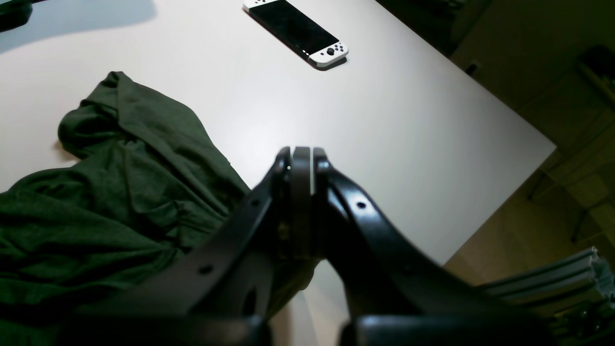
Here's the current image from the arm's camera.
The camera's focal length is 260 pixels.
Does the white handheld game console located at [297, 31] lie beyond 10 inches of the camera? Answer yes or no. Yes
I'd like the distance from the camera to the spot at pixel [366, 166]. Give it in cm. 39.3 centimeters or so.
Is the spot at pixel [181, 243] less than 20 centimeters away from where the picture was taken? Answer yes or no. No
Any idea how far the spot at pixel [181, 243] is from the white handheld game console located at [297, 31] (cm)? Approximately 44.8 centimeters.
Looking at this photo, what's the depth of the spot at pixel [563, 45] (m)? Close to 1.120 meters.
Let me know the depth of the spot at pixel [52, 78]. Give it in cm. It's roughly 34.5 centimeters from the lens.
